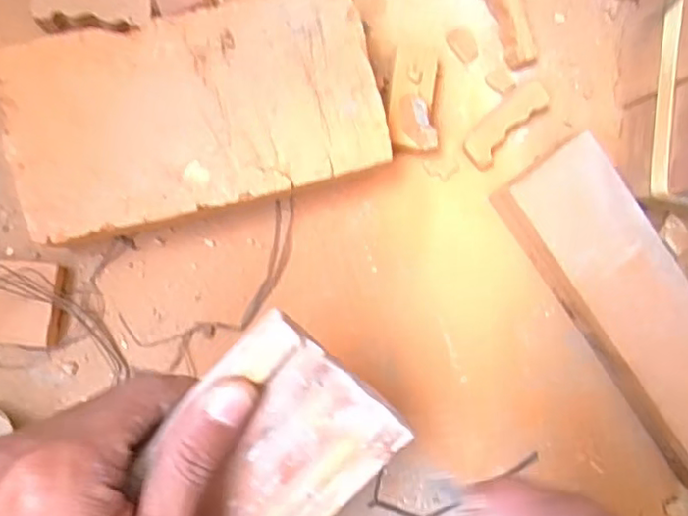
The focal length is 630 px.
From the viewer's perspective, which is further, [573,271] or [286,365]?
[573,271]

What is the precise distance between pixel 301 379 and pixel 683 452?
0.287 meters

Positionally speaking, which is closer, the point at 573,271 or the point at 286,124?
the point at 286,124

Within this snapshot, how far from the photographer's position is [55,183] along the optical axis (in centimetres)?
31.0

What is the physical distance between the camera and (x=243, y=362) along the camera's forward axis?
0.200 meters

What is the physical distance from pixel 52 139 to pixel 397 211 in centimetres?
19.6

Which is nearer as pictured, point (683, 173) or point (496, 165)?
point (683, 173)

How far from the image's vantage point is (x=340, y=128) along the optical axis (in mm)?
332

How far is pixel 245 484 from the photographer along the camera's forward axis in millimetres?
213

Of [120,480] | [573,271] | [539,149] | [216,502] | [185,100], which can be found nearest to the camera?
[120,480]

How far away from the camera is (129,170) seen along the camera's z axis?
0.316 metres

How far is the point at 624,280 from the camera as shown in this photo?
1.206 feet

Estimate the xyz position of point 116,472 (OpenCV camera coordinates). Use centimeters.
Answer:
(-6.6, 6.2, 18.1)

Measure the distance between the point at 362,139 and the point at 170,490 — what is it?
20.8 cm

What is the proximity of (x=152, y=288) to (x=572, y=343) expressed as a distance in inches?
10.35

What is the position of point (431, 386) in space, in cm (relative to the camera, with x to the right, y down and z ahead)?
(5.4, 8.0, 39.0)

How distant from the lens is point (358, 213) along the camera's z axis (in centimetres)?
38.2

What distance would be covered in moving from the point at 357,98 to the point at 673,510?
1.087 ft

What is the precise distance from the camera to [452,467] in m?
0.388

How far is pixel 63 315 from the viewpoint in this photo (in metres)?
0.355

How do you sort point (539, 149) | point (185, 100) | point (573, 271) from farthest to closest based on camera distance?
point (539, 149), point (573, 271), point (185, 100)

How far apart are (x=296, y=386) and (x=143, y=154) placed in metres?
0.168

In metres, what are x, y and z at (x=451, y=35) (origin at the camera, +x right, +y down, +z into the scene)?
(0.068, -0.139, 0.392)
